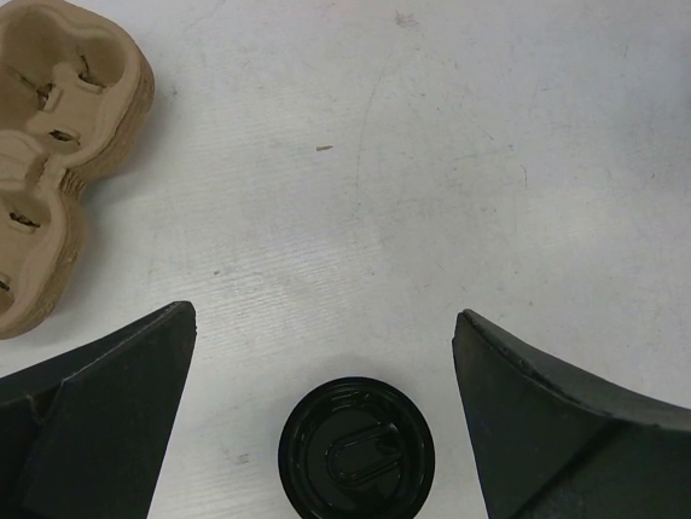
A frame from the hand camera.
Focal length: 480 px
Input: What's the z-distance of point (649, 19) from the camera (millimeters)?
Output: 401
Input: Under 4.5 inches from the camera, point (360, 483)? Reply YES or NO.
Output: NO
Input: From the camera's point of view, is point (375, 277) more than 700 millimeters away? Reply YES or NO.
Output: NO
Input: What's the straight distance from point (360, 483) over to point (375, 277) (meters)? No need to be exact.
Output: 0.14
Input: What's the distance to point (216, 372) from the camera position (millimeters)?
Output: 328
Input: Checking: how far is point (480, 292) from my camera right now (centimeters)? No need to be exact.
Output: 35
